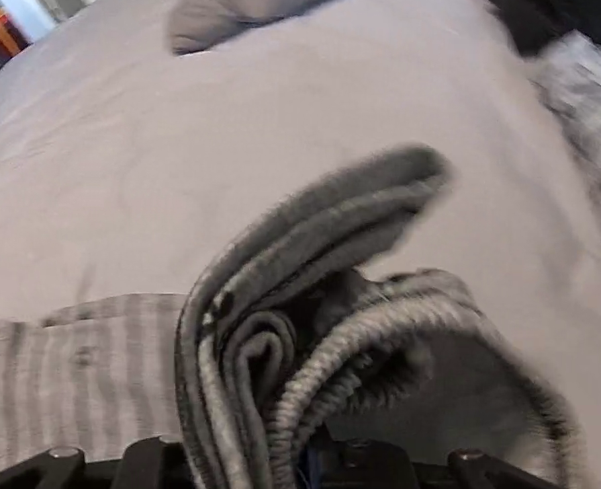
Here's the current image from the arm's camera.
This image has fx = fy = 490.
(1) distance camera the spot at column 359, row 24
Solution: Approximately 577 millimetres
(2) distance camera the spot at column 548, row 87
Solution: Approximately 319 millimetres
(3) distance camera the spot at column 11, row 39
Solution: Approximately 3378 millimetres
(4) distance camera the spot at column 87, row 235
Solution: Approximately 507 millimetres
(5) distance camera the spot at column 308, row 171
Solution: Approximately 432 millimetres
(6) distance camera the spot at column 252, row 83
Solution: Approximately 578 millimetres
